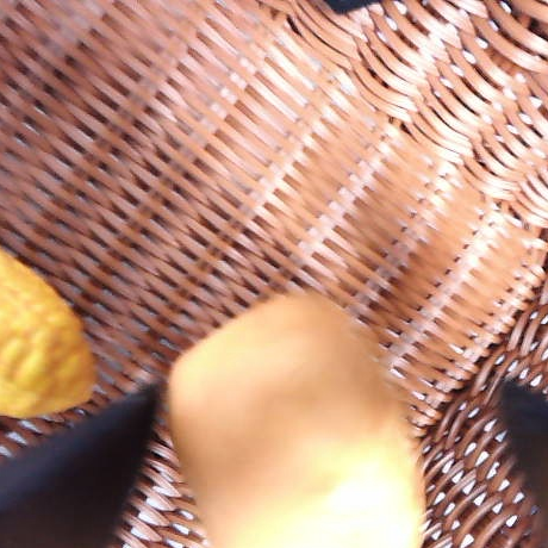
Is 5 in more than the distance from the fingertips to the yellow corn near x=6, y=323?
Yes.
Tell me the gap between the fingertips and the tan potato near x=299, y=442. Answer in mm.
~33 mm.
